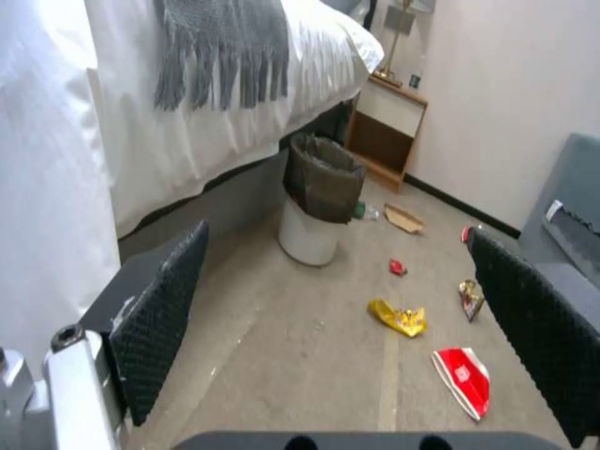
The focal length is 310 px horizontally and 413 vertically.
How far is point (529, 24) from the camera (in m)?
1.628
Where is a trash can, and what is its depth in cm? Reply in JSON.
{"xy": [324, 179], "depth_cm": 84.9}
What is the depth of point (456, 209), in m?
1.999
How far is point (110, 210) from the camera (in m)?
0.299
